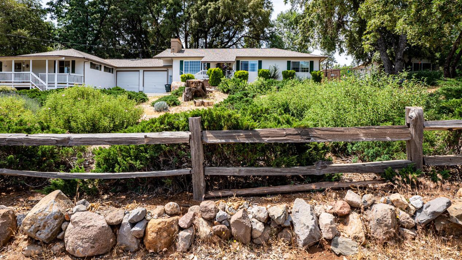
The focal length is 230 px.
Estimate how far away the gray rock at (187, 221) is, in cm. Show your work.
Edges: (179, 225), (195, 213)
Real size ≈ 24.6 cm
Size in the image = √((195 − 179)² + (225 − 213)²) = 20 px
Distance = focal length × real size / size in the image = 230 × 24.6 / 20 = 282.9 cm
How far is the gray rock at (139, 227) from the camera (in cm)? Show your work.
Edges: (147, 220), (133, 236)
Real size ≈ 24.2 cm
Size in the image = √((147 − 133)² + (236 − 220)²) = 21 px
Distance = focal length × real size / size in the image = 230 × 24.2 / 21 = 265.0 cm
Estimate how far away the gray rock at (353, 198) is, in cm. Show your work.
Edges: (345, 194), (361, 204)
Real size ≈ 23.8 cm
Size in the image = √((361 − 345)² + (204 − 194)²) = 19 px
Distance = focal length × real size / size in the image = 230 × 23.8 / 19 = 288.1 cm
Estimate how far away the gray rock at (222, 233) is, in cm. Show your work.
Edges: (212, 232), (230, 232)
Real size ≈ 21.9 cm
Size in the image = 230 − 212 = 18 px
Distance = focal length × real size / size in the image = 230 × 21.9 / 18 = 279.8 cm
